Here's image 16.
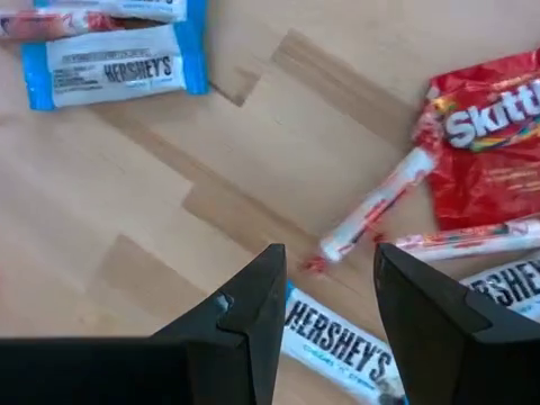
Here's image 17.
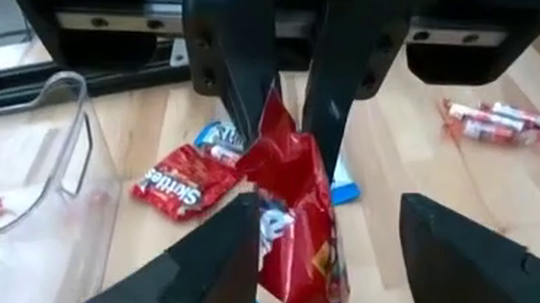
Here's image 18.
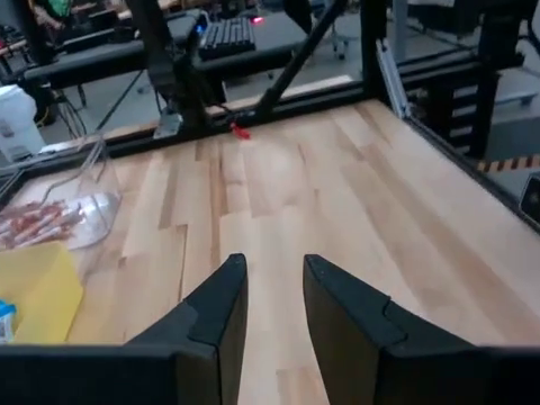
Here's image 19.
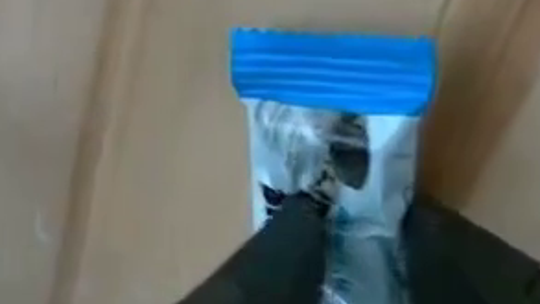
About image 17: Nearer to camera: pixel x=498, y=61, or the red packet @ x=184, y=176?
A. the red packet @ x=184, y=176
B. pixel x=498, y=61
B
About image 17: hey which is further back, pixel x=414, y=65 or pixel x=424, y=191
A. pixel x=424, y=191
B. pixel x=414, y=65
A
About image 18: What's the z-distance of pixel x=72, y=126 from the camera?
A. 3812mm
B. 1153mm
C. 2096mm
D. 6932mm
B
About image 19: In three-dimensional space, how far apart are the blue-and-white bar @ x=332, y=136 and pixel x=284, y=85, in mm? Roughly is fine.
11mm.
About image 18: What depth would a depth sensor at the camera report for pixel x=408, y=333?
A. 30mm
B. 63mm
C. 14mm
B
